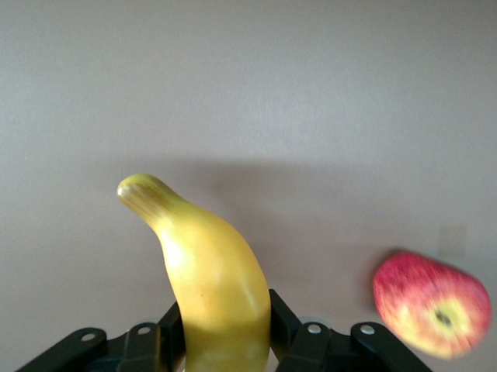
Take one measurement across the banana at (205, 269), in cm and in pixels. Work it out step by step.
True size ≈ 3.6 cm
Opposite edges: (171, 283), (252, 252)
Apparent size = √((252 − 171)² + (283 − 252)²) = 87 px
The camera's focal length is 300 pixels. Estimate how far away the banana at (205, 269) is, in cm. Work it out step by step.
Distance = focal length × true size ÷ apparent size = 300 × 3.6 ÷ 87 = 12.4 cm
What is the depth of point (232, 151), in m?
0.245
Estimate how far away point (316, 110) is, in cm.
23.9
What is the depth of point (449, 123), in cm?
23.7
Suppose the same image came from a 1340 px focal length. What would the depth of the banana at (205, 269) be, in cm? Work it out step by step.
Distance = focal length × true size ÷ apparent size = 1340 × 3.6 ÷ 87 = 55.4 cm
